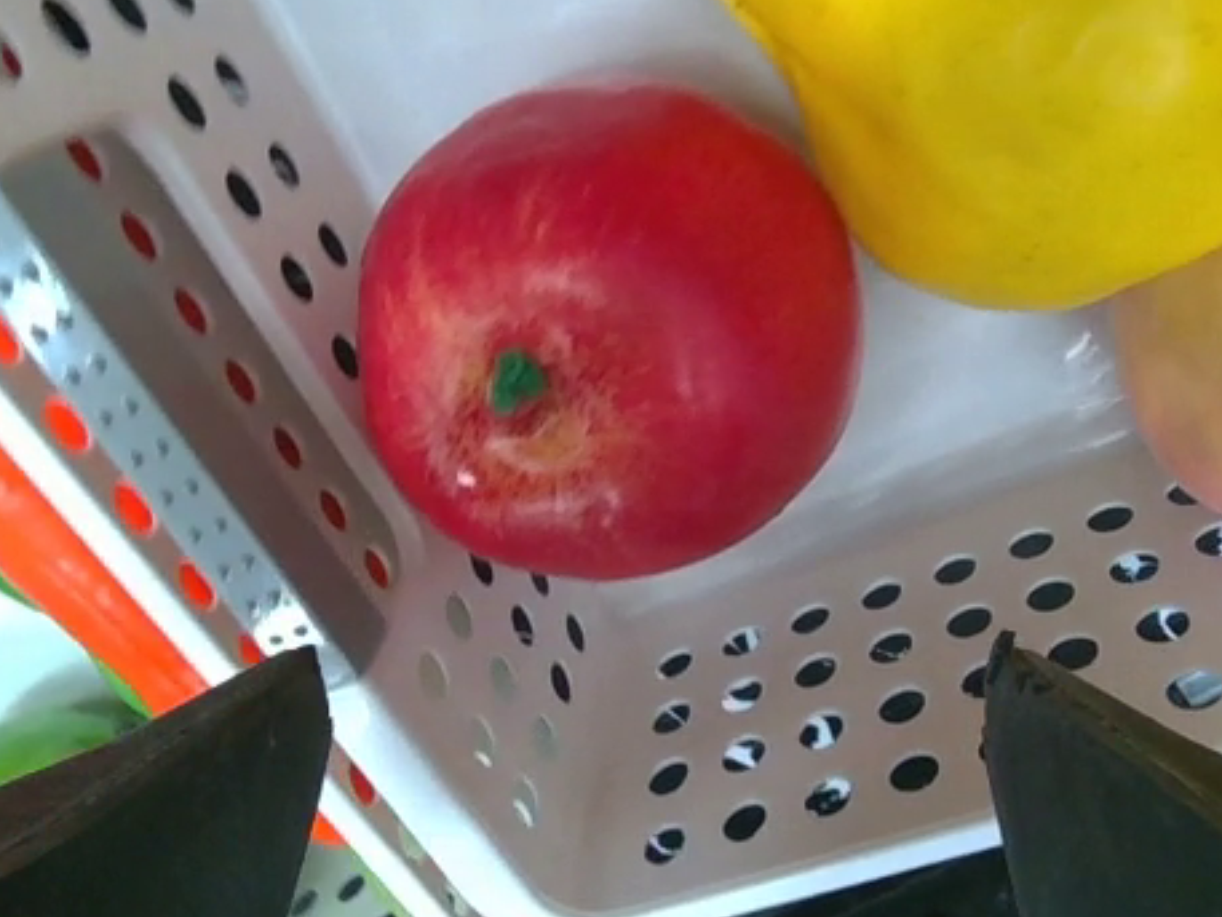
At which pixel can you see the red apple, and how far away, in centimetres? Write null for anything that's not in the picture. (608, 332), 15 centimeters
